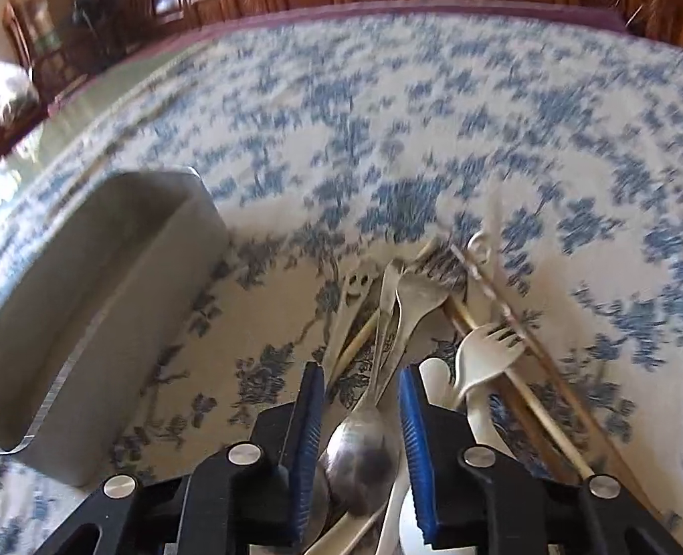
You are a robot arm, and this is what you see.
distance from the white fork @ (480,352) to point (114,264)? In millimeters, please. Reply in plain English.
The distance of the white fork @ (480,352) from point (114,264) is about 275 mm.

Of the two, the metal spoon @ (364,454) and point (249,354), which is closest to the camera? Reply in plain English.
The metal spoon @ (364,454) and point (249,354) differ in depth, and the closer of them is the metal spoon @ (364,454).

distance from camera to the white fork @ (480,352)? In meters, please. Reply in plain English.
In this image, the depth of the white fork @ (480,352) is roughly 0.17 m.

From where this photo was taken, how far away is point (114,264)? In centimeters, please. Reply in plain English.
The range from the camera to point (114,264) is 29 cm.

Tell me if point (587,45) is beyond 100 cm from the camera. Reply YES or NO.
NO

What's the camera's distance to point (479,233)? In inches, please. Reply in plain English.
In this image, the depth of point (479,233) is roughly 9 in.

